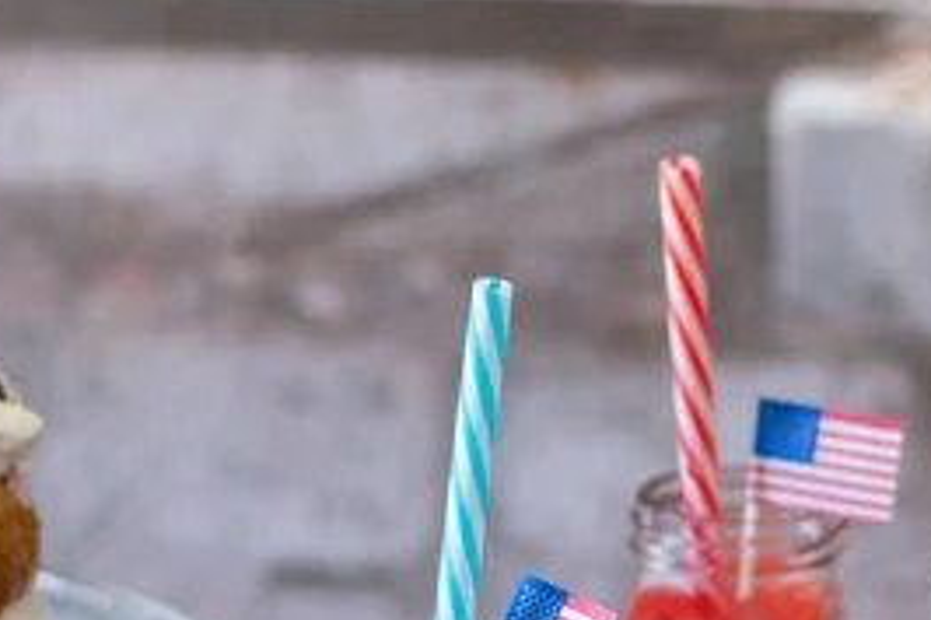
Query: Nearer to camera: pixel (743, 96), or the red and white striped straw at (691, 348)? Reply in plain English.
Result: The red and white striped straw at (691, 348) is the nearer one.
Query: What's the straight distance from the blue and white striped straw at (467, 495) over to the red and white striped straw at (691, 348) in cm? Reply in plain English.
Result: Straight line: 12 cm.
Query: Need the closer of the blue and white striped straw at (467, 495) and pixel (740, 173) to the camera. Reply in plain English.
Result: The blue and white striped straw at (467, 495), it seems.
